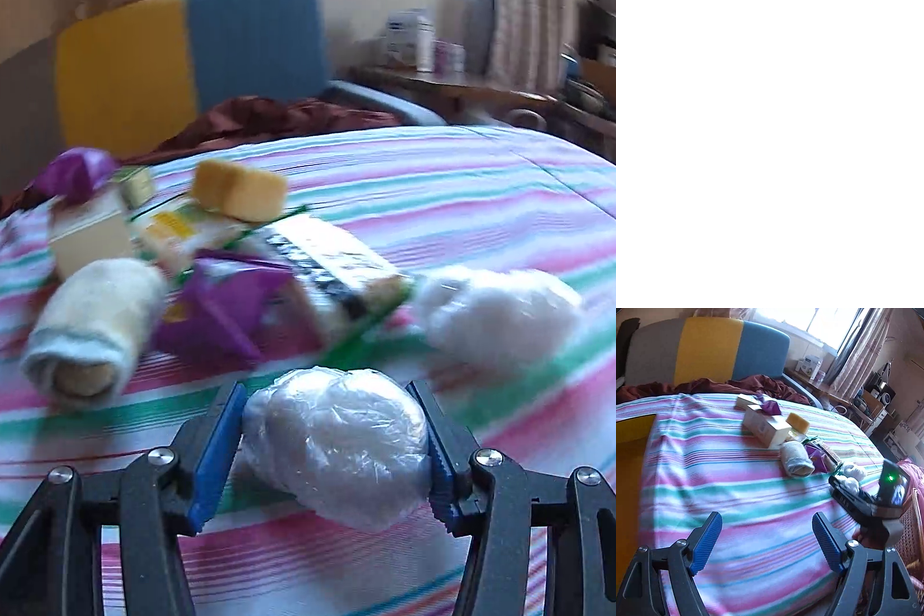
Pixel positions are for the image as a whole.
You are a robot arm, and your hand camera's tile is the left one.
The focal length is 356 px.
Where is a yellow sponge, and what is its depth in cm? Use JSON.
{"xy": [238, 191], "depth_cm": 22.0}
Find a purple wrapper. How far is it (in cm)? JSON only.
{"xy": [77, 170], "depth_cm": 18.2}
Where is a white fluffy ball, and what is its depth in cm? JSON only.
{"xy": [499, 317], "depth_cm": 12.3}
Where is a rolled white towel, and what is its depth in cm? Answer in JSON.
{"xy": [94, 335], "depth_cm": 11.5}
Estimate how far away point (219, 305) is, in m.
0.143
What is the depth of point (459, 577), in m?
0.077
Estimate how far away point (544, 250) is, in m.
0.218
